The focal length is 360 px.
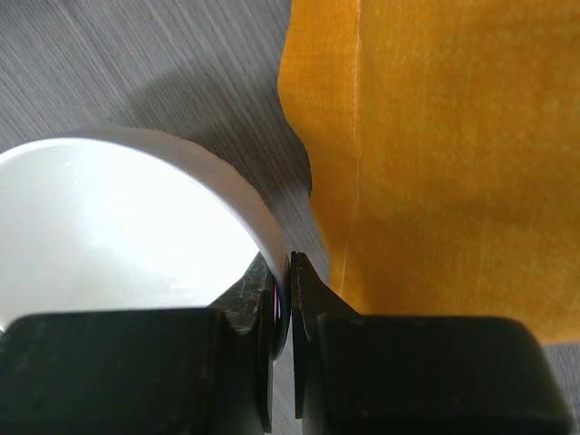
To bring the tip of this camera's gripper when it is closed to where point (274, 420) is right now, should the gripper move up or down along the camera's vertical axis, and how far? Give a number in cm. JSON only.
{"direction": "down", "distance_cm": 14.2}

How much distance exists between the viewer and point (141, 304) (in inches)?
6.52

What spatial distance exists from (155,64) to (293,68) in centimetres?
6.9

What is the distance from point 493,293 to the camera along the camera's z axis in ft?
0.278

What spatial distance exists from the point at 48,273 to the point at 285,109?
12.1 cm

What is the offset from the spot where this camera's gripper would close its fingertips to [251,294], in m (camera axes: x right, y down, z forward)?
(-0.008, 0.003, -0.054)

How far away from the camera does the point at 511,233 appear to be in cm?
7.5

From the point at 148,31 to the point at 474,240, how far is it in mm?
159

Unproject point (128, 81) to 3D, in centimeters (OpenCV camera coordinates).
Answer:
(-7.8, -6.5, 16.9)

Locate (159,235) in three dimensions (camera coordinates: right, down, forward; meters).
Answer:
(-0.059, 0.008, 0.158)

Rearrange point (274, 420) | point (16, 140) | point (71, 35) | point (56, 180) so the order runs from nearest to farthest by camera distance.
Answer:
point (56, 180) < point (71, 35) < point (16, 140) < point (274, 420)

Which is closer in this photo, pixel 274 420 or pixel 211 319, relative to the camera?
pixel 211 319

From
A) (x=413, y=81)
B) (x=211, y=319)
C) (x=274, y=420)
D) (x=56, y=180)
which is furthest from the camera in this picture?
(x=274, y=420)

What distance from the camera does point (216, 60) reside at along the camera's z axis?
0.163m

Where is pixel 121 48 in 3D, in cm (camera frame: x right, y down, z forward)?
(-7.8, -7.8, 16.2)

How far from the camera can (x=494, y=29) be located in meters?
0.066

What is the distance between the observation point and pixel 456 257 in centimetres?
8.9

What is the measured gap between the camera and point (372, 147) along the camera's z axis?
11.6cm

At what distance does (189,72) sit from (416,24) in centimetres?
11.6

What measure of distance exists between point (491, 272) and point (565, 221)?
21 millimetres

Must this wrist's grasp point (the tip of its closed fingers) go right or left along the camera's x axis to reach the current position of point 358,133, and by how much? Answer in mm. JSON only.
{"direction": "right", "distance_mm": 26}

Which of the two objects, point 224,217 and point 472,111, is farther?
point 224,217

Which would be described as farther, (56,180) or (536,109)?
(56,180)

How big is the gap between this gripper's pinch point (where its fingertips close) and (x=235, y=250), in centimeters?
2.2

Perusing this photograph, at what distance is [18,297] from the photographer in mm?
139

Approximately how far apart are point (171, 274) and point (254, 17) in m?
0.121

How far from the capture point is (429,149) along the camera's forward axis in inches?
3.42
